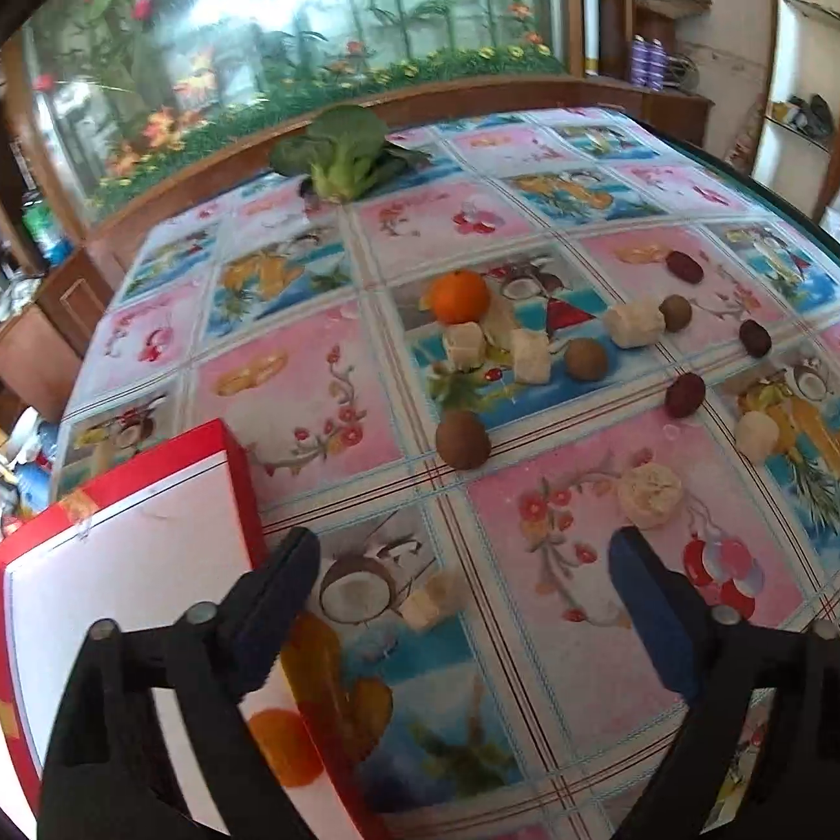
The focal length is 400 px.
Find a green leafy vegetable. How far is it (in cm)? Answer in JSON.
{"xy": [346, 152], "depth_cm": 30.6}
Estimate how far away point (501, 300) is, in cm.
23.6
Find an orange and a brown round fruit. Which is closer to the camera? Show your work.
Orange: pixel (457, 296), depth ≈ 20.5 cm
Brown round fruit: pixel (461, 441), depth ≈ 16.4 cm
Compare the depths: 16.4 < 20.5
Answer: brown round fruit
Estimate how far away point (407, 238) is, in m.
0.289
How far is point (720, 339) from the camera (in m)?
0.207
